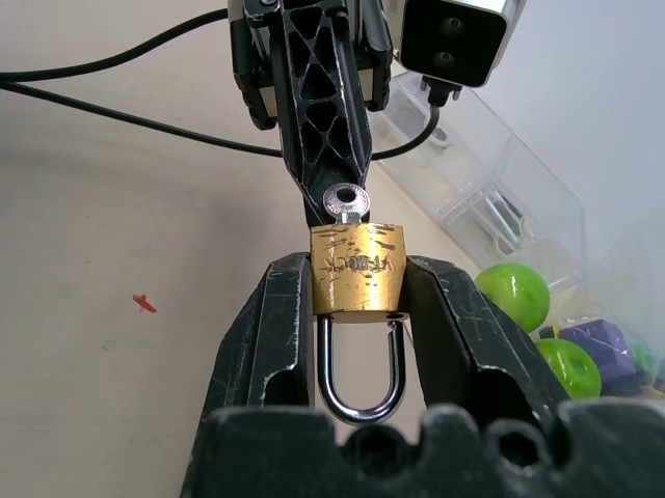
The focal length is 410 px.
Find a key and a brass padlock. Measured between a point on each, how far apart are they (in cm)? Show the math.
Key: at (347, 202), depth ~ 11.6 cm
Brass padlock: at (357, 270), depth ~ 9.4 cm
Offset in the image plane ~ 1.8 cm
Depth offset = 11.6 - 9.4 = 2.2 cm
Distance = sqrt(offset in the image plane**2 + depth offset**2) = sqrt(1.8**2 + 2.2**2) = 2.8 cm
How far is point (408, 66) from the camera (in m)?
0.19
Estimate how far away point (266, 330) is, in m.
0.07
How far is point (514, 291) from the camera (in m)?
0.40
